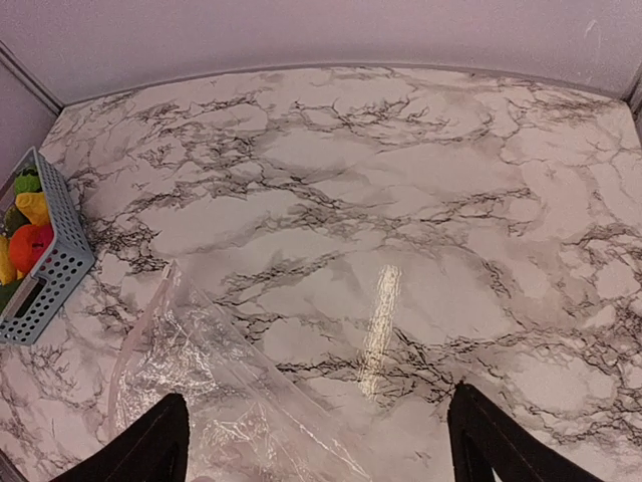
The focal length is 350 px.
**How far must the arm move sideways so the gripper is aligned with the basket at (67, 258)? Answer in inches.**
left 12.2 inches

**How far ahead of your fingertips is the basket, counting only the way the gripper faces? Answer in inches.**
10.0 inches

